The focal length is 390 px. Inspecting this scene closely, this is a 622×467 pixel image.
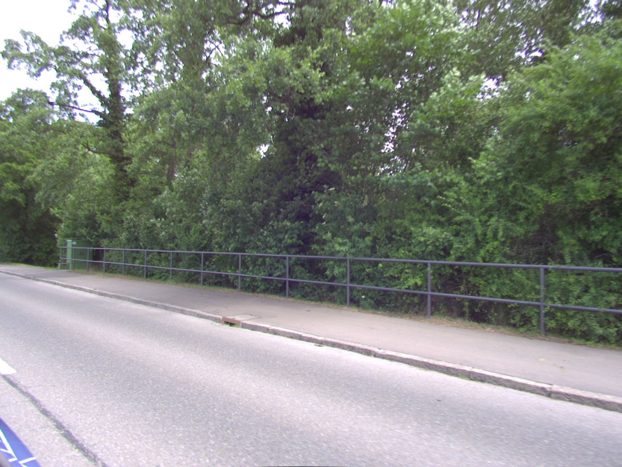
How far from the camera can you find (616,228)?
625 centimetres

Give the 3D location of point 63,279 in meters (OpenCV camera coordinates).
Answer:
(-10.21, 1.86, 15.84)

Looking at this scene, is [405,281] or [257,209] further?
[257,209]

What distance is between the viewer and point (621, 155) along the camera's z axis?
6.26m

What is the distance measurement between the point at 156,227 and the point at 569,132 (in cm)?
1527

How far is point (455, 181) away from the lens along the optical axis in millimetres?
8063

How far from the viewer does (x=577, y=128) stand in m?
6.65

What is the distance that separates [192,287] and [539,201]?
10073 millimetres

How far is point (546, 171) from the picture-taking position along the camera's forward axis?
6979 millimetres

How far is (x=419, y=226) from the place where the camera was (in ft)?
27.1

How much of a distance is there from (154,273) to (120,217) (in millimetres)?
5539

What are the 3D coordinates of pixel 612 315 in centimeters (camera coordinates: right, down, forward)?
(449, 119, 588)

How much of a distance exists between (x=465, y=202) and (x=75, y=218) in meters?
23.5

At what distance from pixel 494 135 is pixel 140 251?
13.0m

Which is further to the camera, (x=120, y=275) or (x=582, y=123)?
(x=120, y=275)

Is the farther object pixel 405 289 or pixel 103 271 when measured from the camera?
pixel 103 271

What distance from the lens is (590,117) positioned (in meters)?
6.09

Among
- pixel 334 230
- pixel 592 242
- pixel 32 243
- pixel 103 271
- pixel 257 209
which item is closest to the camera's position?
pixel 592 242

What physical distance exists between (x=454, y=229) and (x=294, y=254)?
14.7 ft

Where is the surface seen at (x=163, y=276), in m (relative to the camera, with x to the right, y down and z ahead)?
(-5.73, 1.61, 15.00)

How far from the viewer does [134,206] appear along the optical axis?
18057mm

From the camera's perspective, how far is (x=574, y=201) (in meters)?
6.50

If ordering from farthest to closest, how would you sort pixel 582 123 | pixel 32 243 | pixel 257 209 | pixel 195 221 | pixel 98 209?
pixel 32 243, pixel 98 209, pixel 195 221, pixel 257 209, pixel 582 123
